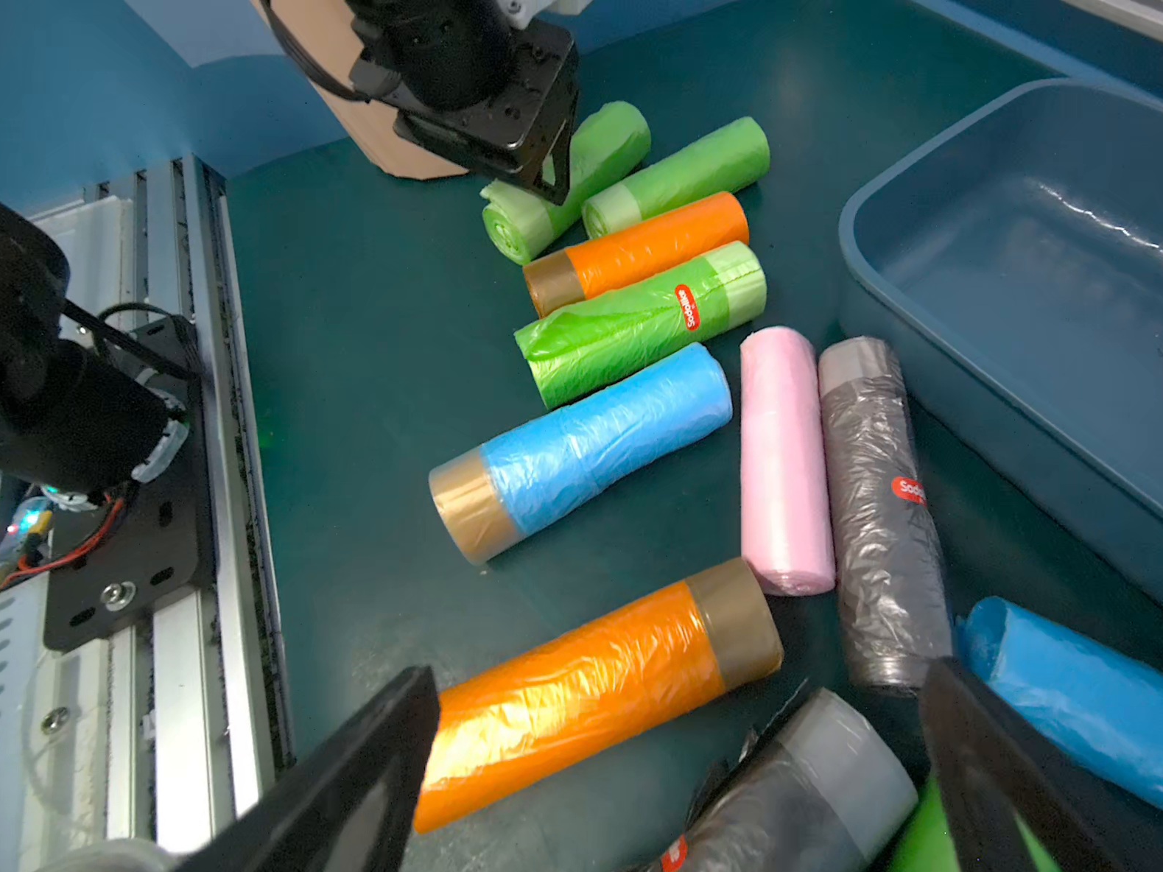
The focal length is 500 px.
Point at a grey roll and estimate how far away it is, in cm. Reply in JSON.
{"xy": [896, 624], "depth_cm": 19.6}
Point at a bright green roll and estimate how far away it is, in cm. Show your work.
Position in the image: (607, 336)
Edges: (531, 369), (762, 271)
Span in pixels = sqrt((762 - 531)**2 + (369 - 271)**2) = 251 px
Real span ~ 14.6 cm
Distance from the camera = focal length * real span / span in pixels = 500 * 14.6 / 251 = 29.1 cm
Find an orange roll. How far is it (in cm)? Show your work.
Position in the image: (611, 262)
Edges: (530, 291), (744, 214)
Span in pixels = sqrt((744 - 530)**2 + (291 - 214)**2) = 227 px
Real span ~ 14.9 cm
Distance from the camera = focal length * real span / span in pixels = 500 * 14.9 / 227 = 32.8 cm
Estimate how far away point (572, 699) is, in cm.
19.1
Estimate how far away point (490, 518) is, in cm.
23.3
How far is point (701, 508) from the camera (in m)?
0.270
